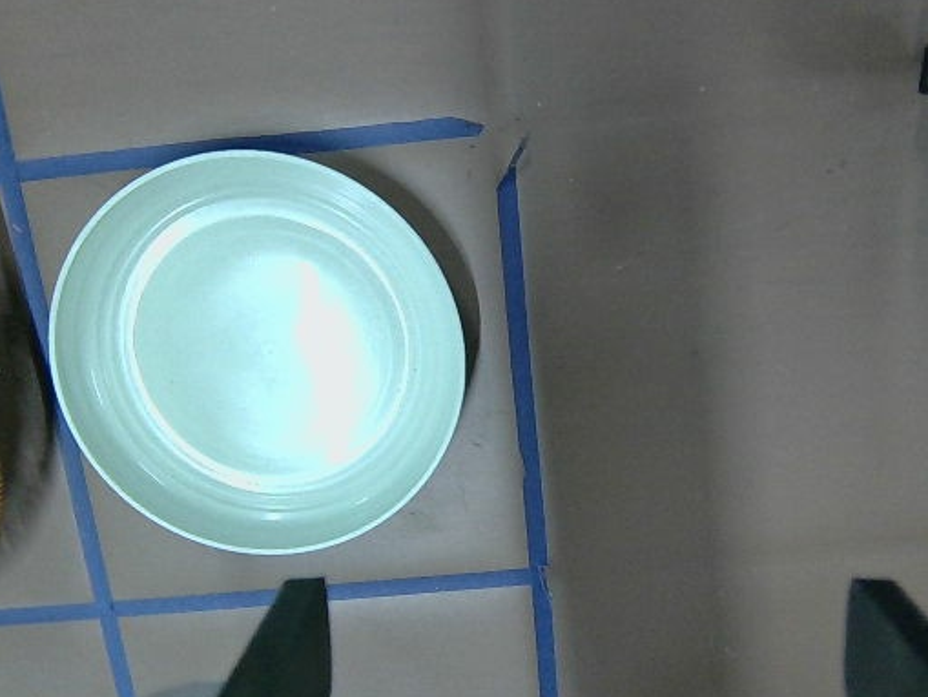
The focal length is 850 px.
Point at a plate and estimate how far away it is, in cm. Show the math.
Location: (257, 351)
Edge pixels: (50, 352), (464, 352)
Span in the image = 464 - 50 = 414 px
Real span ≈ 19.5 cm
Distance from the camera = focal length × real span / span in the image = 850 × 19.5 / 414 = 40.0 cm
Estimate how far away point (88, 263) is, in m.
0.40
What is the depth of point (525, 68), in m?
0.39
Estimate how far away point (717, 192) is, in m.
0.41
